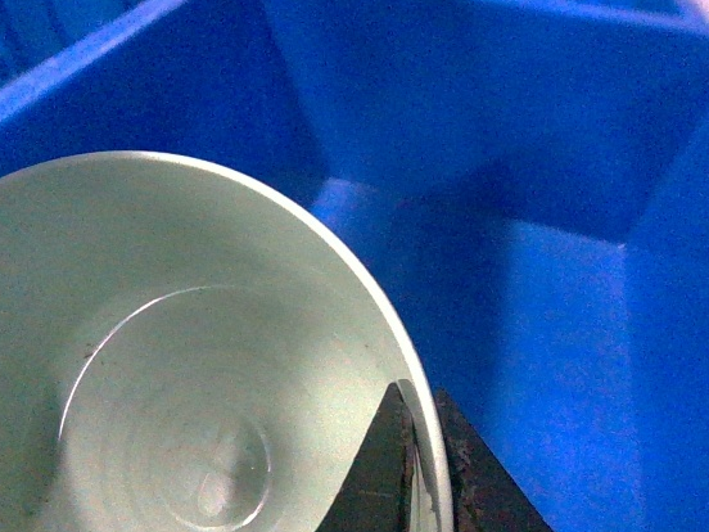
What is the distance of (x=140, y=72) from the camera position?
0.918ft

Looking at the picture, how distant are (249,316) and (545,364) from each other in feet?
0.904

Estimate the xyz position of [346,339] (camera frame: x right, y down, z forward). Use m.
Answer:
(-0.002, 0.016, 0.109)

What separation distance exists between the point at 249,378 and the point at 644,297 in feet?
1.075

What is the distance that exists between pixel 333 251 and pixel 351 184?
389mm

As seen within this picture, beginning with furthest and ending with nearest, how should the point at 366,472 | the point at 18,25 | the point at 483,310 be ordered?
1. the point at 18,25
2. the point at 483,310
3. the point at 366,472

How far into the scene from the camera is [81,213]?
0.108 metres

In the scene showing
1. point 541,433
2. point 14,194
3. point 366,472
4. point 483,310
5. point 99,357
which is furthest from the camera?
point 483,310

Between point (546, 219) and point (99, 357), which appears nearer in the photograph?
point (99, 357)

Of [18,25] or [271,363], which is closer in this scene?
[271,363]

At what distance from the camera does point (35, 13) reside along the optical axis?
0.594 metres

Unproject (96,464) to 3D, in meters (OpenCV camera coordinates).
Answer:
(-0.061, 0.047, 0.122)

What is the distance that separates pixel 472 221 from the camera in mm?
438

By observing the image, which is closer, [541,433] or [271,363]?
[271,363]

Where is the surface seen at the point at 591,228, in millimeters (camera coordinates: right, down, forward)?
(197, -31, 422)

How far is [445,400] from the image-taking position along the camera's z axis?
89mm

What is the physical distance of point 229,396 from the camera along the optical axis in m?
0.124

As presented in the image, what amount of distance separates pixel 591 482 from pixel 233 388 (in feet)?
0.823

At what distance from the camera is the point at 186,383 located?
125 millimetres

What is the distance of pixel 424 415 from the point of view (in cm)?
7.9

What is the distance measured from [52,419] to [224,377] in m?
0.042

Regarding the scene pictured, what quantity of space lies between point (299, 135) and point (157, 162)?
1.196 feet

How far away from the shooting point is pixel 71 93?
23.8 centimetres
